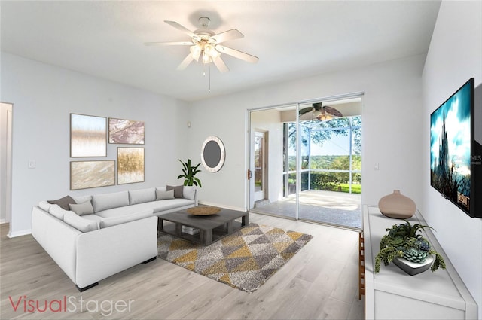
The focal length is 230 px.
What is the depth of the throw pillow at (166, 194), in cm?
464.8
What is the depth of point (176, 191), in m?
4.82
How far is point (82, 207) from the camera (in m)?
3.41
